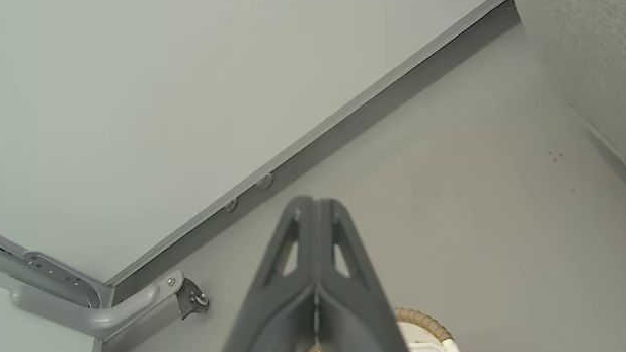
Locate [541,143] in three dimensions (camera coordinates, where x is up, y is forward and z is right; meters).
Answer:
(0.042, 0.659, 0.297)

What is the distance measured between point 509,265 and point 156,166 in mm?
602

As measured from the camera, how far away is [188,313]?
0.880 meters

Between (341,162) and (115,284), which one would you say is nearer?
(341,162)

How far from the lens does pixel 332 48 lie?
2.586 feet

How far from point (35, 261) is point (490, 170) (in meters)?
0.876

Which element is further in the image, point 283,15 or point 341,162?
point 341,162

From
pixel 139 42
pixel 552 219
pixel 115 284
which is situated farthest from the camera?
pixel 115 284

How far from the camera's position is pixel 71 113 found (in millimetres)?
793

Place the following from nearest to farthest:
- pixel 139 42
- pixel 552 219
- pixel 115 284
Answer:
pixel 552 219, pixel 139 42, pixel 115 284

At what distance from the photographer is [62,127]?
2.649 ft

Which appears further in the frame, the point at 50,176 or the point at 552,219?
the point at 50,176

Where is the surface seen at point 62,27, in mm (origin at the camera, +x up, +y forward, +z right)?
(212, 711, -359)

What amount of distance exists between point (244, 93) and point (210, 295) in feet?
1.283

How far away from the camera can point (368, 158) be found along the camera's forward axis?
866 millimetres

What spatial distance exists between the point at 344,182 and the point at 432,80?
0.229m

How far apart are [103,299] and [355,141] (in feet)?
2.108

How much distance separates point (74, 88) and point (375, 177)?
1.631 ft

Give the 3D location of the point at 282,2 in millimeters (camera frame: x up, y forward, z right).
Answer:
(250, 734, -46)

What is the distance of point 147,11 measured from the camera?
71.4cm

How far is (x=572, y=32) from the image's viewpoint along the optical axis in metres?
0.367

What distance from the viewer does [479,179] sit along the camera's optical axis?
2.265ft

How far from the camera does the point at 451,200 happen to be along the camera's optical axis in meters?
0.702
